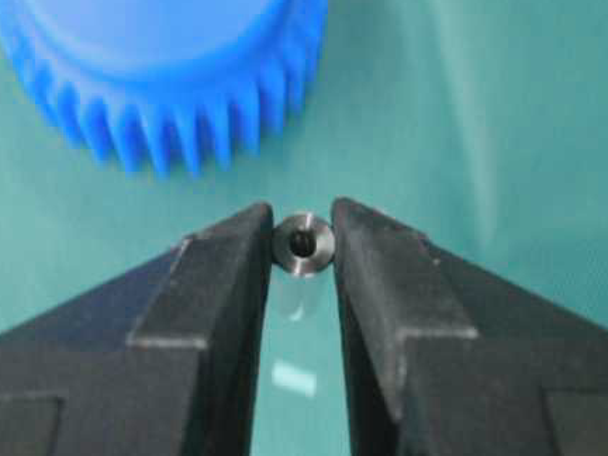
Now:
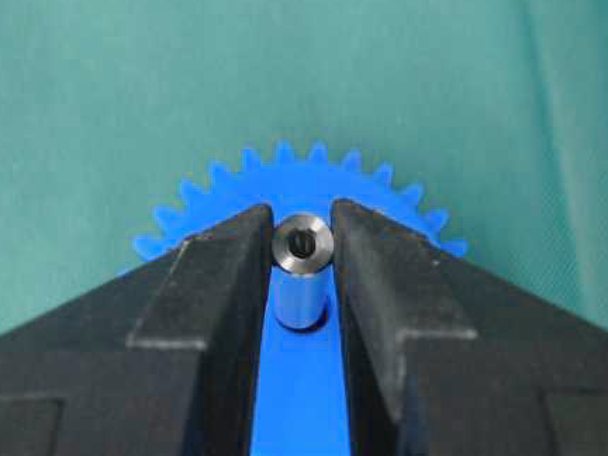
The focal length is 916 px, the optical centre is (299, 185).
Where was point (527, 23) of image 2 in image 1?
out of view
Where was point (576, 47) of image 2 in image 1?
out of view
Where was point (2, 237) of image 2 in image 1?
out of view
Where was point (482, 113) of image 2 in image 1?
out of view
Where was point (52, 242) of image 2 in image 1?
out of view
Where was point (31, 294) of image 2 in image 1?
out of view
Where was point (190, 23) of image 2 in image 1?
out of view
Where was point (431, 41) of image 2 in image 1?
out of view
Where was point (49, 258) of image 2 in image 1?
out of view
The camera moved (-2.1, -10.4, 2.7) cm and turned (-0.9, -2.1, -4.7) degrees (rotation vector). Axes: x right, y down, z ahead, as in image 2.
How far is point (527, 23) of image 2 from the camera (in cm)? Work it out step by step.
Same point in image 1: out of view, so can't triangulate
Depth ≈ 27.7 cm
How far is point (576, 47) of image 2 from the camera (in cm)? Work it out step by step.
Same point in image 1: out of view, so can't triangulate
Depth ≈ 27.5 cm
